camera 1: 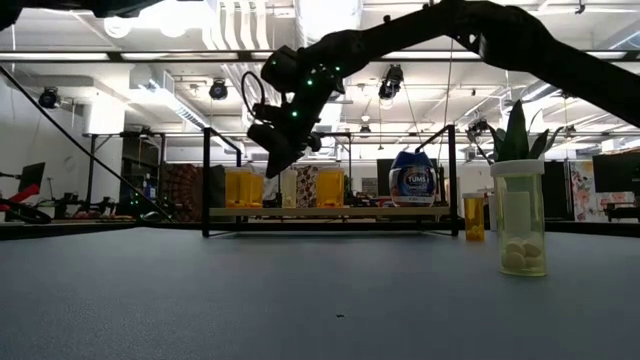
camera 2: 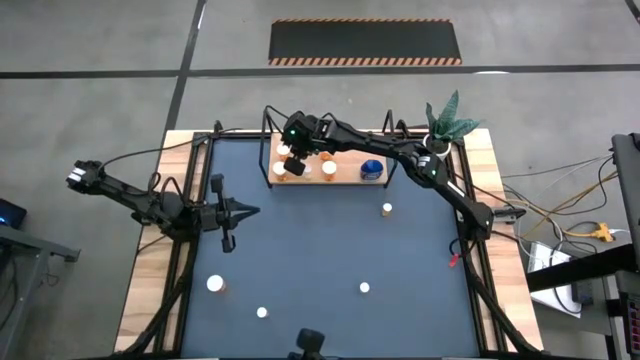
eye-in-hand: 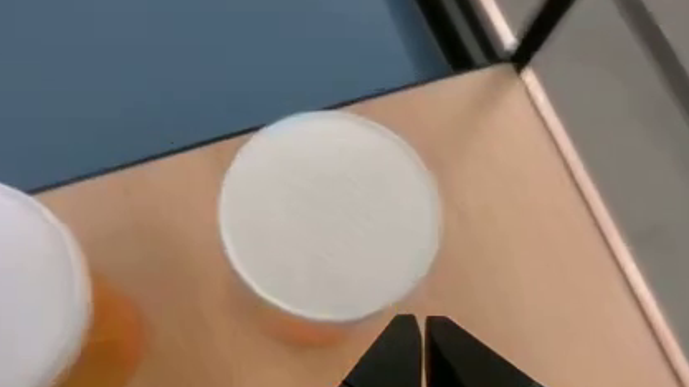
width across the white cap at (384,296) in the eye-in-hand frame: 1.8 inches.
